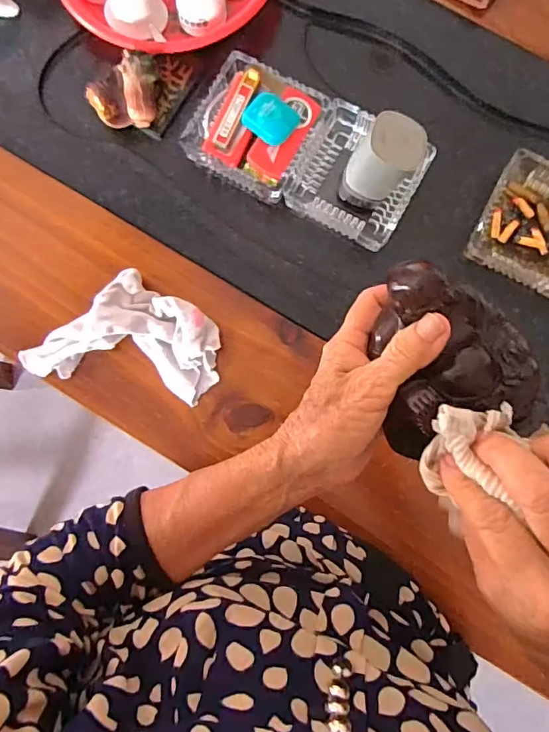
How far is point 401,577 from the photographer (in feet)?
1.360

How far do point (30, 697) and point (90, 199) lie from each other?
0.468 metres

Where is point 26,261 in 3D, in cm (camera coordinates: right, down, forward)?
(-26.4, -11.1, 53.6)

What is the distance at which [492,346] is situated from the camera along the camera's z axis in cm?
28.2

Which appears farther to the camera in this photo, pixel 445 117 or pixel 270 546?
pixel 445 117

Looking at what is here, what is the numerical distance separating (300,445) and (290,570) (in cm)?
12.9

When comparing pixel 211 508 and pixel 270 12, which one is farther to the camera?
pixel 270 12

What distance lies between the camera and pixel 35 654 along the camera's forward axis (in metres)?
0.236

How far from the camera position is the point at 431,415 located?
0.260 metres

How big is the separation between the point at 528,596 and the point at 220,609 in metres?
0.158

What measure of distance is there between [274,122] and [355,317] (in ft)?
0.978

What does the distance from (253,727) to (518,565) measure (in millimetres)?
139

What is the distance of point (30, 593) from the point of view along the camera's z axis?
27.7 centimetres

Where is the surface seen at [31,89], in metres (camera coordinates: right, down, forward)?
(-0.276, -0.314, 0.572)

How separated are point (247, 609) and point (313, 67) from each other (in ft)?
1.812

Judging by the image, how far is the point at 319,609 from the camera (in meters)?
0.311

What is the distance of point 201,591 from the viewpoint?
0.297 m

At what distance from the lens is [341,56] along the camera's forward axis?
1.867 ft

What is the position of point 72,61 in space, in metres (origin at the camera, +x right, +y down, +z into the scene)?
(-0.232, -0.349, 0.578)

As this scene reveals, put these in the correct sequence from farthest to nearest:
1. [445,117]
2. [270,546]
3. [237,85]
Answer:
[445,117], [237,85], [270,546]

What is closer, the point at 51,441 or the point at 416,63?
the point at 416,63

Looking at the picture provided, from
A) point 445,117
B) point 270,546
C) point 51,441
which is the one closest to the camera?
point 270,546

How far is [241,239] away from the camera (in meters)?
0.531
